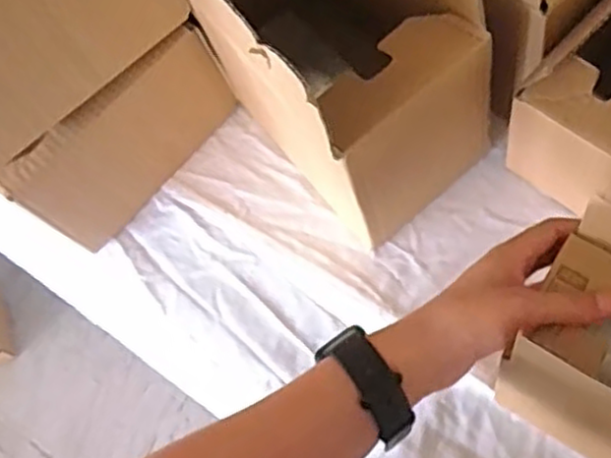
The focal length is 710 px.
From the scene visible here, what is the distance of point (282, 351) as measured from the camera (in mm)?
557

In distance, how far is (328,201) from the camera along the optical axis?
57.9 cm

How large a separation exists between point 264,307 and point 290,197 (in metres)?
0.09

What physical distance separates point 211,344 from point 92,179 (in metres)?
0.15

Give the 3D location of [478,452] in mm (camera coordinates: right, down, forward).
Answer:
(121, 153, 500)

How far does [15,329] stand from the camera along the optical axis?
1.27 metres

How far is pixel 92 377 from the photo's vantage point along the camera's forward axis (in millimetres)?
1220

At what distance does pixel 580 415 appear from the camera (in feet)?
1.27

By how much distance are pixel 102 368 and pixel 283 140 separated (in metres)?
0.74

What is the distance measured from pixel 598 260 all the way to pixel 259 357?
0.872 feet

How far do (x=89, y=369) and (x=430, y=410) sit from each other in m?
0.83

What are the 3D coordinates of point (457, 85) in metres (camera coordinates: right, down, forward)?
(0.098, -0.093, 0.447)

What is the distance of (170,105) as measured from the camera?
576 mm

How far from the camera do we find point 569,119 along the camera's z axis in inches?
18.07

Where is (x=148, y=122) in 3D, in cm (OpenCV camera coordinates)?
(-12.0, -8.4, 56.8)

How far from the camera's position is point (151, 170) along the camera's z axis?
1.995 feet

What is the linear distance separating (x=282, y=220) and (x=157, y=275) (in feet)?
0.35

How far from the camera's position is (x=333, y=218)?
582mm
